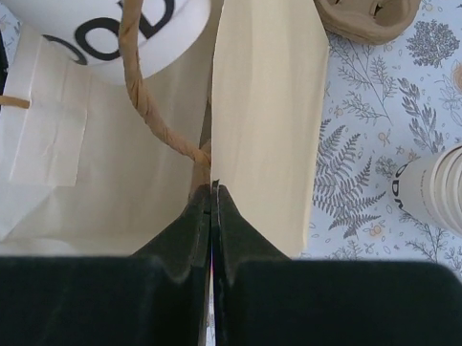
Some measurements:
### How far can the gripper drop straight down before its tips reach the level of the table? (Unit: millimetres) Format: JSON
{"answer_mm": 280}

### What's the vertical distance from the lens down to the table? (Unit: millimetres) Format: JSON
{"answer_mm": 430}

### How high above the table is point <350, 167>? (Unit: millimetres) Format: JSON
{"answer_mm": 0}

